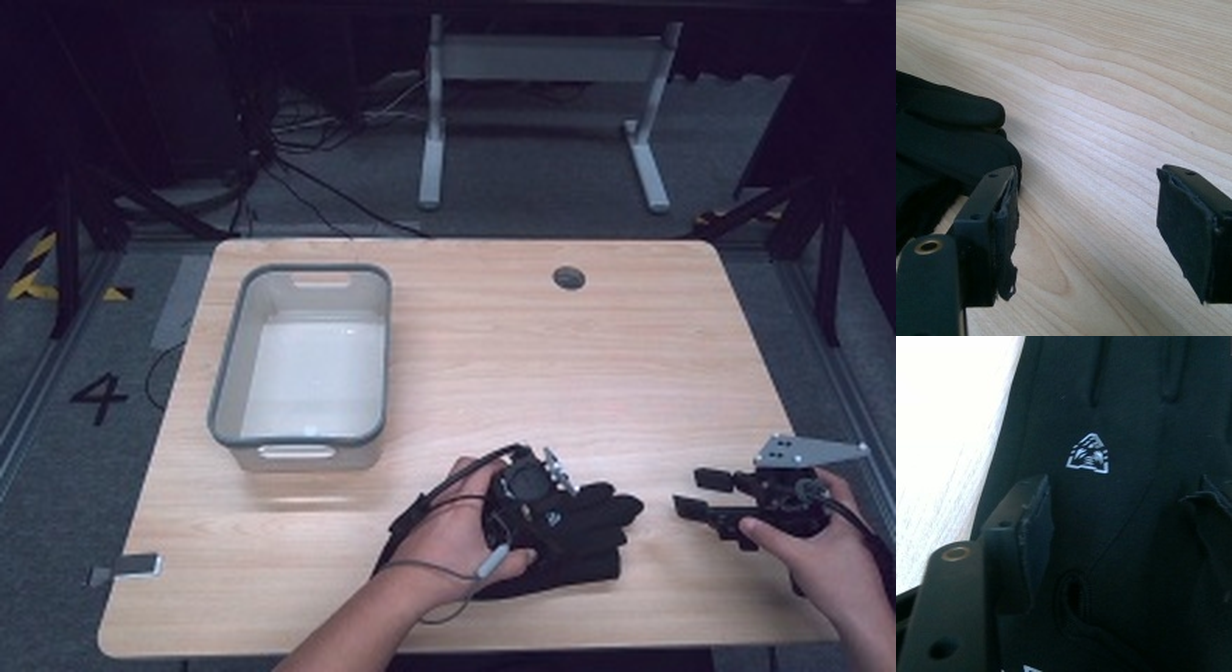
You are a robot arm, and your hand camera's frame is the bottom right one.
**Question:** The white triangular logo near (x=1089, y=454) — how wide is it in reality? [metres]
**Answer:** 0.012 metres

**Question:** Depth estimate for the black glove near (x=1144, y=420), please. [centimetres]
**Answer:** 10.8 centimetres

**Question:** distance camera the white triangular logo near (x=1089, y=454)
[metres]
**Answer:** 0.104 metres

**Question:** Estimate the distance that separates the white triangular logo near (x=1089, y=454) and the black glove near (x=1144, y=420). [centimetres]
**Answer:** 2.3 centimetres

